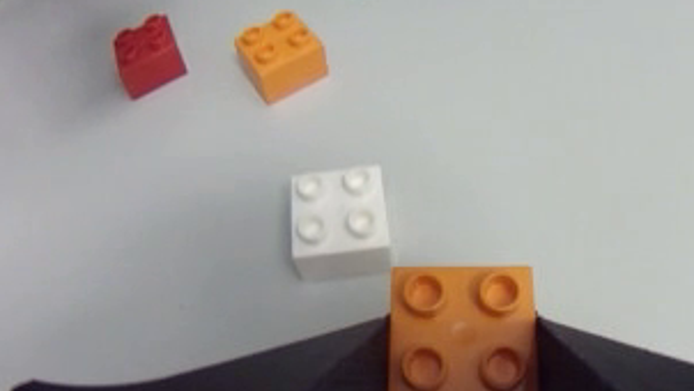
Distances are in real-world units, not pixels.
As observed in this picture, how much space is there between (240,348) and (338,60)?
13.7 centimetres

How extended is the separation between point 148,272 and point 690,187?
219 millimetres

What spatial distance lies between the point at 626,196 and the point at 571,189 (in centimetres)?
2.3

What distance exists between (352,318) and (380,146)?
0.07 metres

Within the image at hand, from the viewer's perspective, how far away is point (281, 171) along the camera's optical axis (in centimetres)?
20.9

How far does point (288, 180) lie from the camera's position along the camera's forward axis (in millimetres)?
206

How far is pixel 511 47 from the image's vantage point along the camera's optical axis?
0.23m

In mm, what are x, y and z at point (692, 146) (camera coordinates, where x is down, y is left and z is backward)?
(-22, -148, -191)

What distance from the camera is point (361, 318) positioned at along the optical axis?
6.74 inches

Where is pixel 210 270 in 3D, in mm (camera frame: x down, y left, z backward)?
(27, 51, -189)

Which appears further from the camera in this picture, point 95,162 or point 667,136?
point 95,162

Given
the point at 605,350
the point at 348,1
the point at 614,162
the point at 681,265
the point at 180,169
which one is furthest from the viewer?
the point at 348,1

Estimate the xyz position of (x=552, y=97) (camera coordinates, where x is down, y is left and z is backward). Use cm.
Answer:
(-4.3, -8.9, -21.4)

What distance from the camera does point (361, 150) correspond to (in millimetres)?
209

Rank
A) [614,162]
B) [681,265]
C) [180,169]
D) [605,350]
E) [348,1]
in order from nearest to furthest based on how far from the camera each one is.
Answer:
[605,350]
[681,265]
[614,162]
[180,169]
[348,1]

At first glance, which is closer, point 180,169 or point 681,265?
point 681,265

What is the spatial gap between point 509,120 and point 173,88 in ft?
0.52

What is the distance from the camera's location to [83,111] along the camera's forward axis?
247mm

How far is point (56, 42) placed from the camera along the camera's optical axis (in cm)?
29.0

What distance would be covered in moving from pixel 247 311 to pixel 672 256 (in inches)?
6.14

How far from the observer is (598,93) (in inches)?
8.38

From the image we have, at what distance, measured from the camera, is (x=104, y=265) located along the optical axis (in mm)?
196
